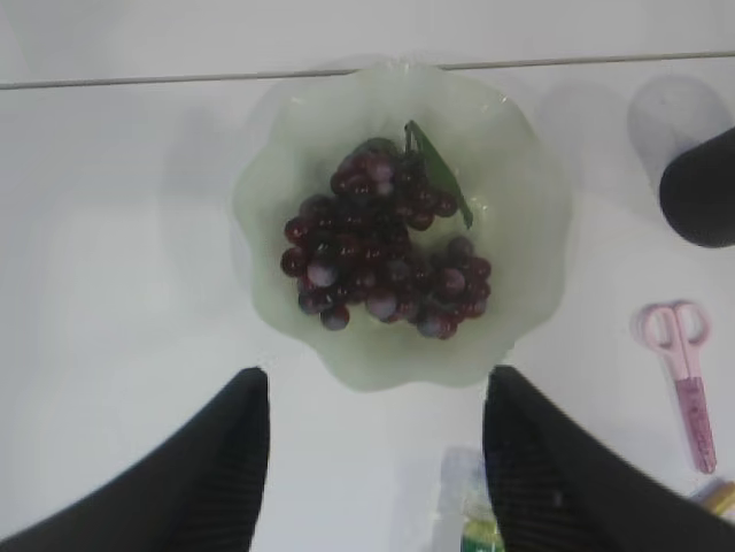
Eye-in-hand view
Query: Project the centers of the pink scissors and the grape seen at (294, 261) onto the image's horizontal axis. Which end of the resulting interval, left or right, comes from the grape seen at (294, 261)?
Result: Left.
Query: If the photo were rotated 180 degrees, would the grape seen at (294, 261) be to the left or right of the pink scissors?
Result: Right.
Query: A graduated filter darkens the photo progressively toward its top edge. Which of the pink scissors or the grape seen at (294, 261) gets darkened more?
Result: The grape.
